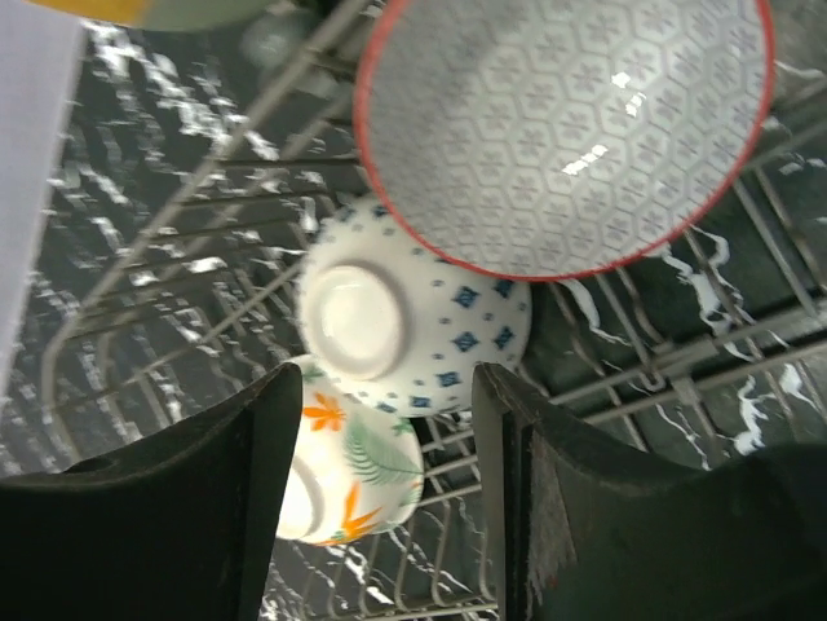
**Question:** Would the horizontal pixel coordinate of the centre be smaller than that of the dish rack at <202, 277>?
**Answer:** no

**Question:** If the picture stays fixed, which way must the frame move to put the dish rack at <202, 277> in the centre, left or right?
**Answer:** left

